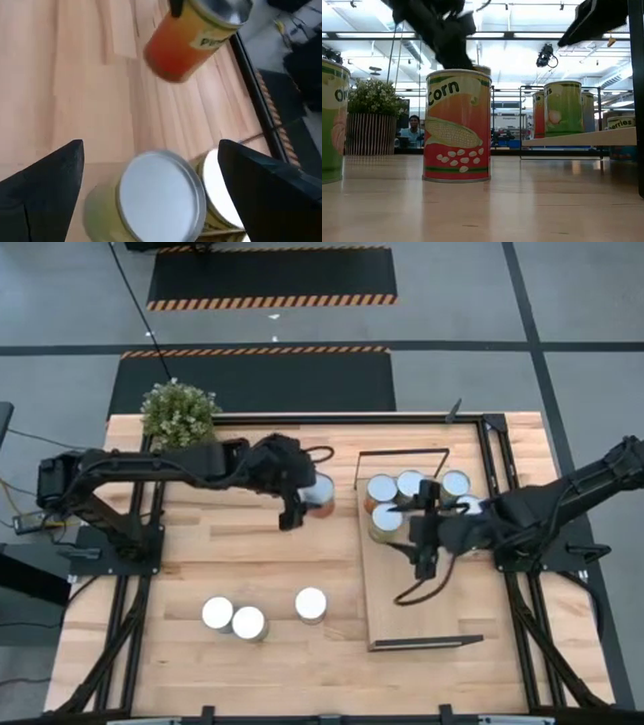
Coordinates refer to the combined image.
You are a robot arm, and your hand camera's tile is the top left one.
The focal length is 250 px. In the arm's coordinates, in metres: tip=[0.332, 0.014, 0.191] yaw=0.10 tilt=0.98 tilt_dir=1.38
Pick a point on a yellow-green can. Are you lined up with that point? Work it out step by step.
Yellow-green can: at (152, 197)
Spot straight below the gripper: (68, 213)
Error right in the image ≈ 0.034 m
Error up in the image ≈ -0.005 m, ignoring height (the point only appears above the landing spot because of the viewpoint)
Image right, in the arm's axes = (cos(yaw), sin(yaw)) = (cos(0.10), sin(0.10)) = (0.995, 0.100)
Image up, in the arm's axes = (-sin(yaw), cos(yaw)) = (-0.100, 0.995)
Move = error right × image right + error up × image up = 0.034 × (0.995, 0.100) + (-0.005) × (-0.100, 0.995) = (0.034, -0.002) m
Target = tip + move = (0.332, 0.014) + (0.034, -0.002) = (0.366, 0.012) m
Distance to move = √(0.034² + (-0.002)²) = 0.034 m
Lined up (within 0.02 m)? 0.034 ≥ 0.02, so no
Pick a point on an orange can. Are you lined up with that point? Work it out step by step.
Orange can: at (187, 31)
Spot straight below the gripper: (68, 213)
Error right in the image ≈ 0.065 m
Error up in the image ≈ 0.148 m
Image right, in the arm's axes = (cos(yaw), sin(yaw)) = (cos(0.10), sin(0.10)) = (0.995, 0.100)
Image up, in the arm's axes = (-sin(yaw), cos(yaw)) = (-0.100, 0.995)
Move = error right × image right + error up × image up = 0.065 × (0.995, 0.100) + 0.148 × (-0.100, 0.995) = (0.050, 0.154) m
Target = tip + move = (0.332, 0.014) + (0.050, 0.154) = (0.382, 0.168) m
Distance to move = √(0.050² + 0.154²) = 0.162 m
Lined up (within 0.02 m)? 0.162 ≥ 0.02, so no
